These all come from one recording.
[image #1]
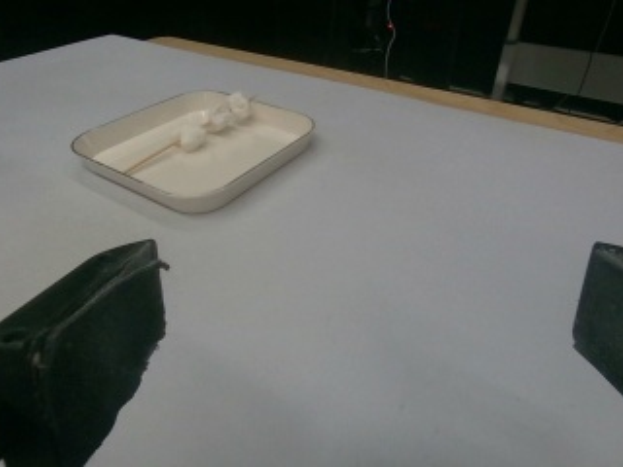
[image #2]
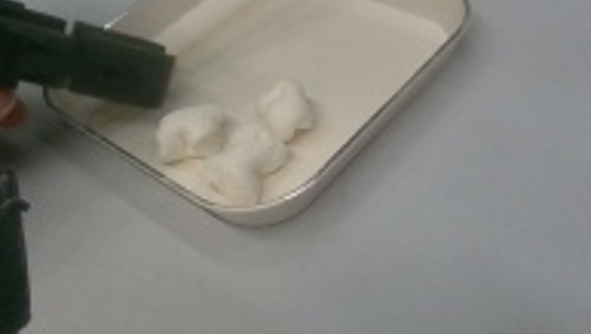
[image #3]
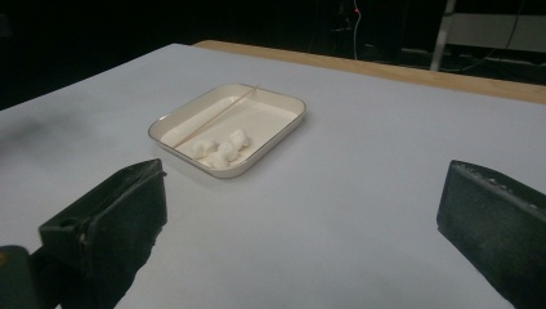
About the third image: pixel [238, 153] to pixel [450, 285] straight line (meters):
0.21
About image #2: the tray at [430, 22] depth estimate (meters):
0.30
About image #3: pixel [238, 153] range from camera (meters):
0.30
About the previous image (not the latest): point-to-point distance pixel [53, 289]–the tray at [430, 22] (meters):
0.19
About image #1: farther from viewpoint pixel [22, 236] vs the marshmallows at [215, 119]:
marshmallows at [215, 119]
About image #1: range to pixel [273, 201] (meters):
0.29
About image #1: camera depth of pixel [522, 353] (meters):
0.19
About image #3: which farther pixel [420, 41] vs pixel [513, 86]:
pixel [420, 41]
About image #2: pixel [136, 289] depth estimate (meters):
0.23
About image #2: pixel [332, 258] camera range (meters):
0.23
